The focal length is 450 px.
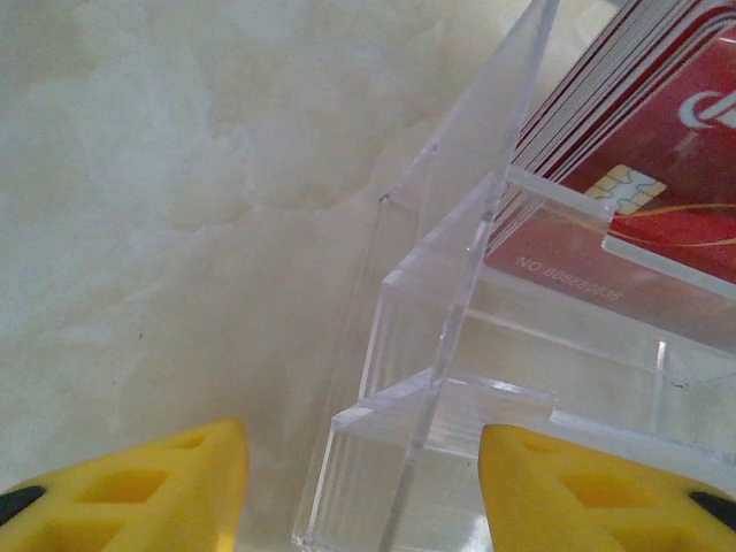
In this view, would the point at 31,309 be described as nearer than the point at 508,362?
Yes

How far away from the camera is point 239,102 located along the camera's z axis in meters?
0.117

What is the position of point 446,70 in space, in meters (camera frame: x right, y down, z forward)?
(0.026, -0.063, 0.136)

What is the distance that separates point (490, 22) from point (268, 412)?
13.5cm

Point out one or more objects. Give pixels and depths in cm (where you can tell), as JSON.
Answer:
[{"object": "credit cards", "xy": [679, 148], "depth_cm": 6.8}, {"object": "clear acrylic stand", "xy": [460, 345]}]

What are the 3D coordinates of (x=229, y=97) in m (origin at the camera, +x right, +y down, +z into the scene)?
(-0.034, -0.047, 0.117)

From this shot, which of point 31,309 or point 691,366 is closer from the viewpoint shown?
point 31,309

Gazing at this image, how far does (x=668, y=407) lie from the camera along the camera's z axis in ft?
0.483

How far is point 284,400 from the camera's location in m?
0.113

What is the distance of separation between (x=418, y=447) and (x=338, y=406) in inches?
0.98

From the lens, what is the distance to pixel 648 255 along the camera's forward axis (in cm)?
8.7

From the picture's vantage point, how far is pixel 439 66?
0.444ft

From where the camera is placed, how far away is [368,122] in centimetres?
12.7

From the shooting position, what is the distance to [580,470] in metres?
0.071

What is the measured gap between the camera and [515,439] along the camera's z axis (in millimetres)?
81

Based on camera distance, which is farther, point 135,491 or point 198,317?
point 198,317

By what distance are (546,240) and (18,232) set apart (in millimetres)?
114

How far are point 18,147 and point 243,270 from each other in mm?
57
